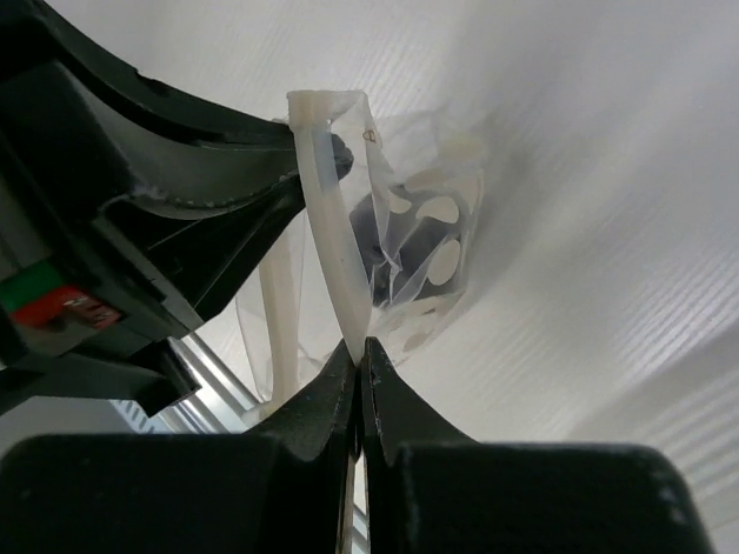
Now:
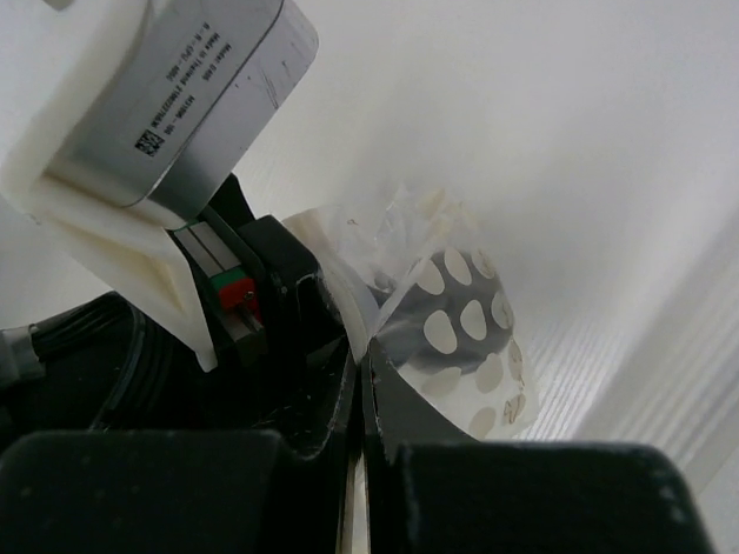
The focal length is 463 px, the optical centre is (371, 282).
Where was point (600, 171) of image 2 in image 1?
[706, 123]
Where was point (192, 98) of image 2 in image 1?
moved
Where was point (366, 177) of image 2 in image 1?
[404, 95]
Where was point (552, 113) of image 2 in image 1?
[659, 29]
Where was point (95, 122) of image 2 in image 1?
moved
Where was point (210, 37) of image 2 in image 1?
out of view
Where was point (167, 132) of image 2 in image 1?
moved
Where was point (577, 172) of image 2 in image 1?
[670, 121]
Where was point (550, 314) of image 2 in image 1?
[583, 295]
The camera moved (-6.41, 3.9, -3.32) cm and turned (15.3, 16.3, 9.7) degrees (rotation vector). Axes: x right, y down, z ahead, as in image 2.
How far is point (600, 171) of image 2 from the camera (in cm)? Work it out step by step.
Match in image 1: (706, 123)
Lens distortion: small
Corrected for the turn = (706, 123) rotated by (-15.3, -16.3, -9.7) degrees = (508, 231)
Parallax in x = 508 - 600 = -92 px
Pixels from centre = 508 - 371 = 137 px
Depth = (focal length · move right - pixels from centre · move ahead) / parallax = (463 · (-6.41) - 137 · (-3.32)) / (-92) = (-2967.83 - (-454.84)) / (-92) = -2512.99 / (-92) = 27.3 cm
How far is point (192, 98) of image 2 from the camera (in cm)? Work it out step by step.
Match in image 1: it moved, so can't triangulate
Estimated depth ≈ 7.5 cm
